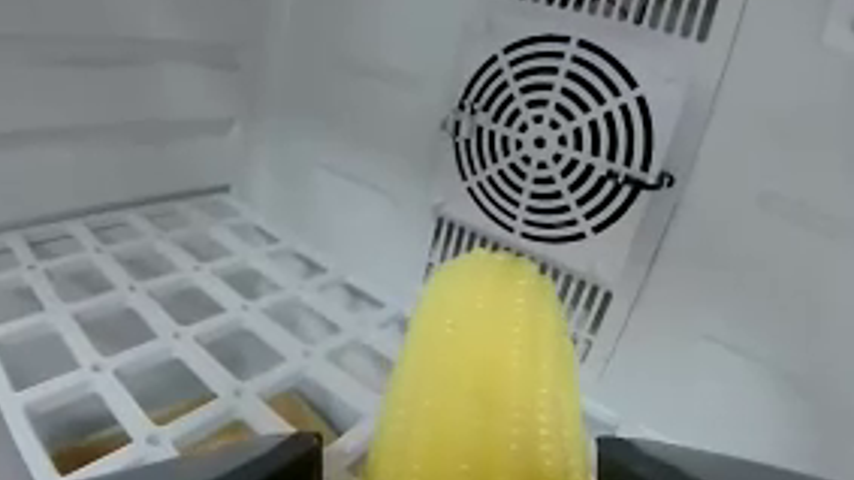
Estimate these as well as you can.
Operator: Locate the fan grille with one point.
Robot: (553,128)
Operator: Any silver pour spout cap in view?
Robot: Nope
